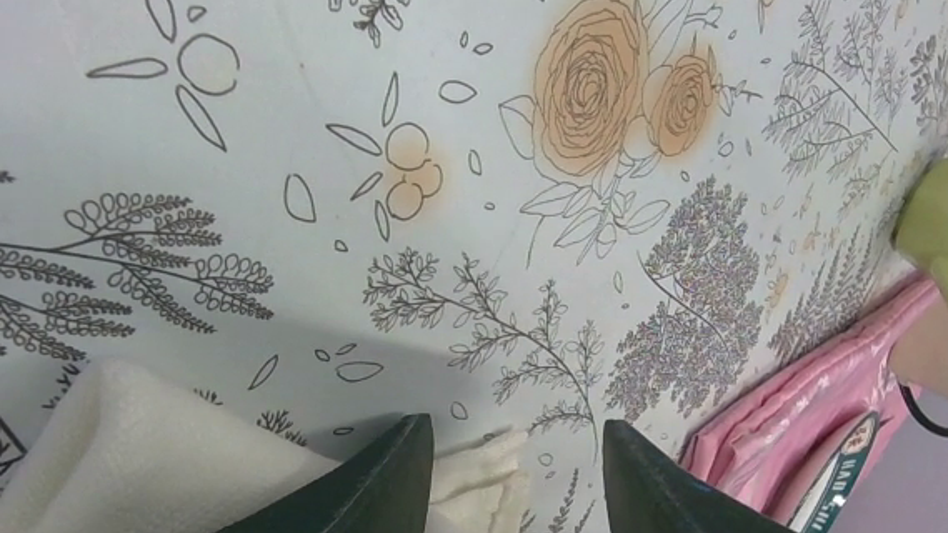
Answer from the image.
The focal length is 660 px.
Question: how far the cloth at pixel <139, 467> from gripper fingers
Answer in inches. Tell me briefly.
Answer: Looks like 3.0 in.

